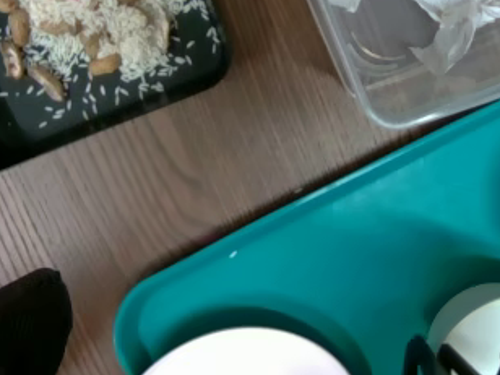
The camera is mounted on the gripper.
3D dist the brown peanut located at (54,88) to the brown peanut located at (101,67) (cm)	3.6
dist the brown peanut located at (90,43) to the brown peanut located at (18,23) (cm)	4.9
